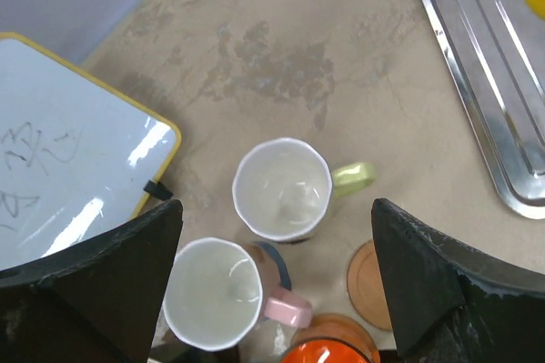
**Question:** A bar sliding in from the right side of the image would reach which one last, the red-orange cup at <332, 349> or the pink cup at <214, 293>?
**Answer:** the pink cup

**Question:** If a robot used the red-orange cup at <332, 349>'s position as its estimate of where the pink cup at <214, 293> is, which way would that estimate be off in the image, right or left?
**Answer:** right

